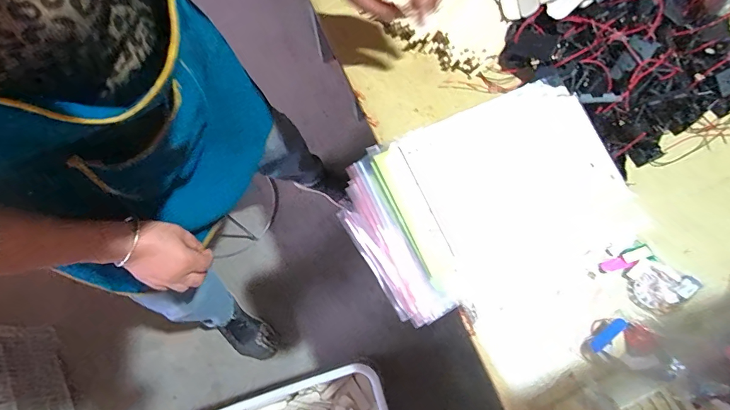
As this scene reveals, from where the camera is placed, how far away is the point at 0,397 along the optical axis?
3.111 ft

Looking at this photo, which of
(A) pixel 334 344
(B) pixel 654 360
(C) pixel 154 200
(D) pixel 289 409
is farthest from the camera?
(A) pixel 334 344

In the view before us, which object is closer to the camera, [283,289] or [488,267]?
[488,267]

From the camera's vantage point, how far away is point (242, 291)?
1.194m

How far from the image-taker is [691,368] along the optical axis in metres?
0.401

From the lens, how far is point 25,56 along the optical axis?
0.210 m

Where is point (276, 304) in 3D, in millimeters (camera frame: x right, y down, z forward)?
(-273, 307, 1203)

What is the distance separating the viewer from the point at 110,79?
300 mm

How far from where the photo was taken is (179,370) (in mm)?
1171

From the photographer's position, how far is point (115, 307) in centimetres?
120.0

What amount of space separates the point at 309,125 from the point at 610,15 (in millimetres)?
956

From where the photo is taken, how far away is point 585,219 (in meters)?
0.435

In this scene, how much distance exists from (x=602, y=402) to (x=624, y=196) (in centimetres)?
21.0

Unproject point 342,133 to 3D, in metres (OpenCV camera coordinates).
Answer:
(-0.077, -0.244, 1.337)

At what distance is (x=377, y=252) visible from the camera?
0.479 m

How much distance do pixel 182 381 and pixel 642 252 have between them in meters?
1.208

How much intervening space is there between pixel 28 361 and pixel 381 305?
0.981m

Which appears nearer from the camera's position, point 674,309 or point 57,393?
point 674,309

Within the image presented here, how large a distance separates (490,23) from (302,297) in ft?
3.081

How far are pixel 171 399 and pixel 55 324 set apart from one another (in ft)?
1.360

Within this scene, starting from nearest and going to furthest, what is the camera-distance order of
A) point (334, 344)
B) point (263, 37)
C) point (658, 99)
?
point (658, 99), point (334, 344), point (263, 37)

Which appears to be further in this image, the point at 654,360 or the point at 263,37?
the point at 263,37

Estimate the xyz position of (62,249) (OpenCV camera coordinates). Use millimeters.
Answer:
(-332, 49, 429)
